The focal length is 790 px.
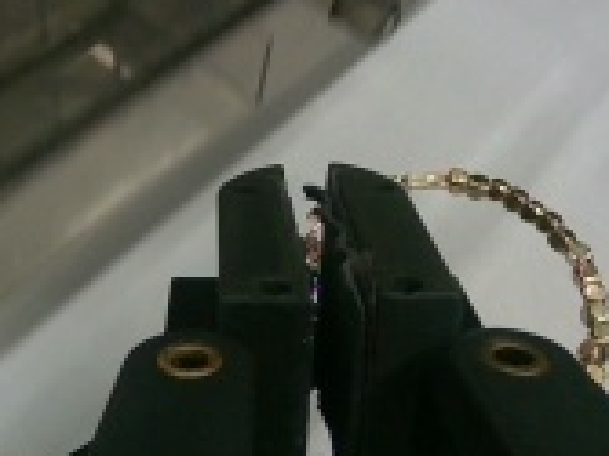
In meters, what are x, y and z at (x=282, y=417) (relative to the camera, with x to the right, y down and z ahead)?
(-0.002, 0.018, 0.077)

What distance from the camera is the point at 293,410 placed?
0.08m

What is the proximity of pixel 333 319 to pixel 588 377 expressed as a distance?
0.03 meters

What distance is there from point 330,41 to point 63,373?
0.337 ft

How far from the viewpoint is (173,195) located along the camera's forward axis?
0.744 feet

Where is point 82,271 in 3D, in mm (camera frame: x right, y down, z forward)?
(-60, 12, 209)

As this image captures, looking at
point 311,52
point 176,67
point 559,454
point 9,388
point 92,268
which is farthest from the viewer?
point 92,268

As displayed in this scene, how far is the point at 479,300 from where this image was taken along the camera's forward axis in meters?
0.22

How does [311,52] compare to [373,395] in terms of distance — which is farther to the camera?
[311,52]

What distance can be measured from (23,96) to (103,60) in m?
0.03

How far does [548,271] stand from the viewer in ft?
0.76

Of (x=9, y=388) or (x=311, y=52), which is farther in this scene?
(x=9, y=388)

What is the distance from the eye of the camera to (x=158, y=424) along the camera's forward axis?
61mm

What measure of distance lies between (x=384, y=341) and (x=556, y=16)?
0.25 metres

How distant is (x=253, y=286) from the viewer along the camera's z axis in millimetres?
77

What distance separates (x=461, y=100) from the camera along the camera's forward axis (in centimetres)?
26.4

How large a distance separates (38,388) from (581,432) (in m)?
0.15

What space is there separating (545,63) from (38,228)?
0.692 feet

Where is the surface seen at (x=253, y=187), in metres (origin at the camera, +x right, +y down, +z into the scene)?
(-0.006, -0.005, 0.097)

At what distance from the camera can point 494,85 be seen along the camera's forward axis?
0.27 m

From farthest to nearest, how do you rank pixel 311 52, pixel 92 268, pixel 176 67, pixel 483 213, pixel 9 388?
pixel 483 213 > pixel 92 268 > pixel 9 388 > pixel 311 52 > pixel 176 67

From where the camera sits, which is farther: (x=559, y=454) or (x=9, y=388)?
(x=9, y=388)

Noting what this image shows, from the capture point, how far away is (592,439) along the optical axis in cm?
6.3
